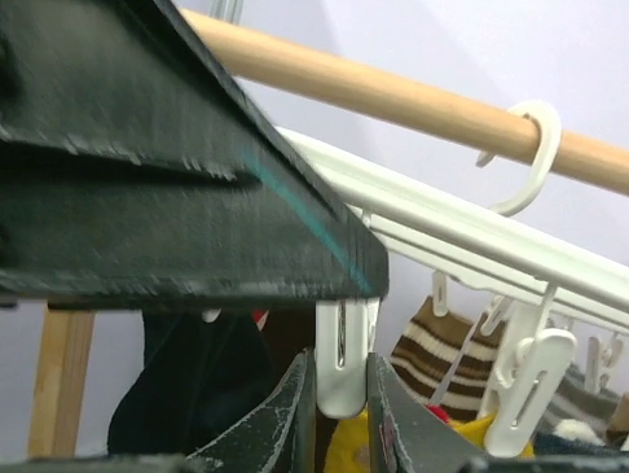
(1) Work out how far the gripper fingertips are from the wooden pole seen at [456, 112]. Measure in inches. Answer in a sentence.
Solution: It measures 9.0 inches.
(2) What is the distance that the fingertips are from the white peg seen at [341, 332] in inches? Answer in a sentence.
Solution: I estimate 0.5 inches.
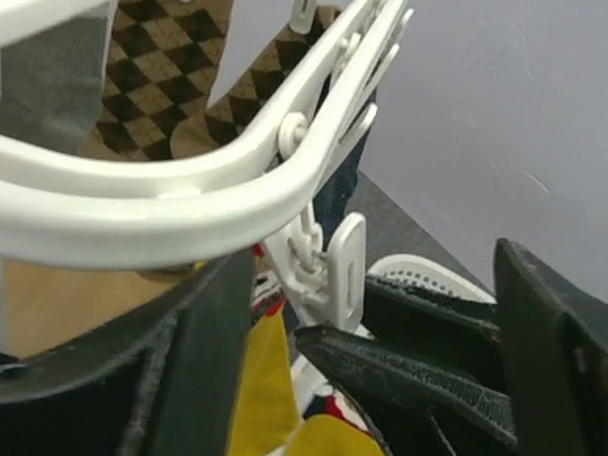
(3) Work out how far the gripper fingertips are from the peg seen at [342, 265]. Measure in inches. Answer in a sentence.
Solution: It measures 0.4 inches.
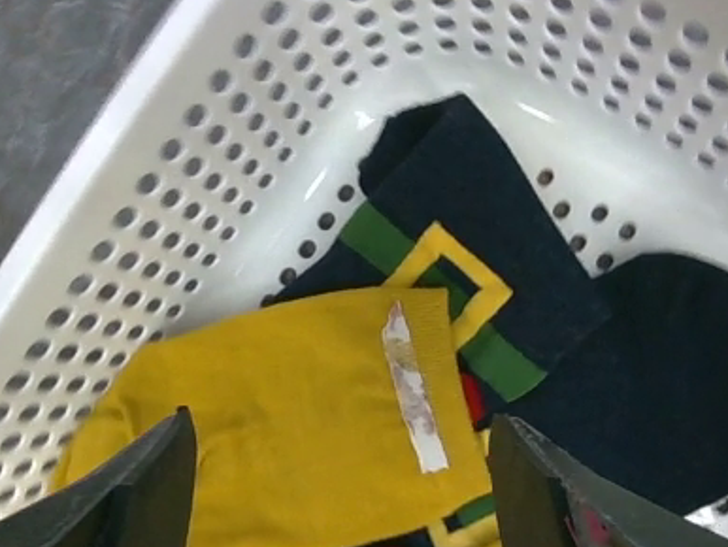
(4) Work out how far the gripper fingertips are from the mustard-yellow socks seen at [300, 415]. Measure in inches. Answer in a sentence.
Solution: It measures 3.7 inches.
